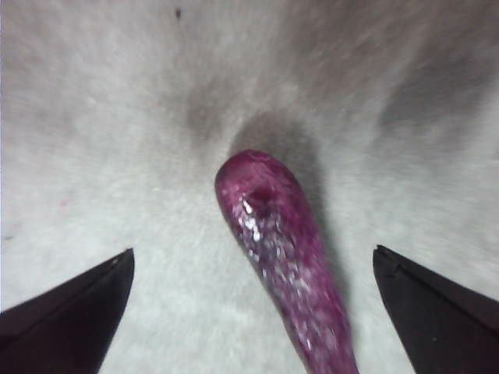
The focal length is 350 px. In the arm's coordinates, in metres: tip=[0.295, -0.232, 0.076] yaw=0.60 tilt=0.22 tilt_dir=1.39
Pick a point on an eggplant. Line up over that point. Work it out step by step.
Eggplant: at (277, 249)
Where the gripper would land: (245, 235)
Gap right in the image: about 0.014 m
Gap up in the image: about -0.007 m
Image right, in the arm's axes = (cos(yaw), sin(yaw)) = (cos(0.60), sin(0.60)) = (0.825, 0.565)
Image up, in the arm's axes = (-sin(yaw), cos(yaw)) = (-0.565, 0.825)
Move = gap right * image right + gap up * image up = 0.014 * (0.825, 0.565) + (-0.007) * (-0.565, 0.825) = (0.016, 0.002) m
Goal = tip + move = (0.295, -0.232) + (0.016, 0.002) = (0.311, -0.230) m
Length of the move = sqrt(0.016^2 + 0.002^2) = 0.016 m
Lined up before the move (within 0.02 m)? 0.016 < 0.02, so yes
